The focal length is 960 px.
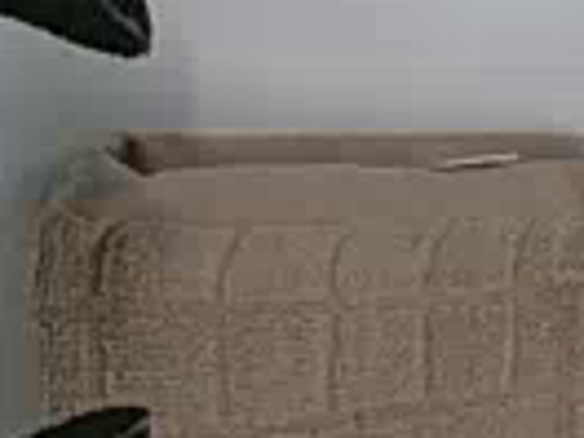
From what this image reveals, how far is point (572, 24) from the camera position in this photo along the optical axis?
0.295 m

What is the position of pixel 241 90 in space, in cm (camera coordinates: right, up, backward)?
(-1.1, 3.3, -25.6)

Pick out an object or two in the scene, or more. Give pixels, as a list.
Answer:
- woven band (360, 311)

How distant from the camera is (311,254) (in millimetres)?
253

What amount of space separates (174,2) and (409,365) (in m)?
0.114

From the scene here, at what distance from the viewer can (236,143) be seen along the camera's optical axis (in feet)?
0.842

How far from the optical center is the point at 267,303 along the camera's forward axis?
250 millimetres

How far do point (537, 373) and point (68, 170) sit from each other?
14.5 centimetres

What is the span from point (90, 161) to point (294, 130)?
0.052 metres

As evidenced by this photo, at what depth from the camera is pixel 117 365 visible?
24.5 cm

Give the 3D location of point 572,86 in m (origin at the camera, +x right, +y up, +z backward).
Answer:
(0.090, 0.043, -0.297)

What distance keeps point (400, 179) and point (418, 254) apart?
2.1 centimetres

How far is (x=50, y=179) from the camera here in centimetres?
24.1

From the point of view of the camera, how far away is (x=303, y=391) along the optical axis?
257 millimetres

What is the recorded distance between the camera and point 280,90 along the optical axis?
26.0 cm
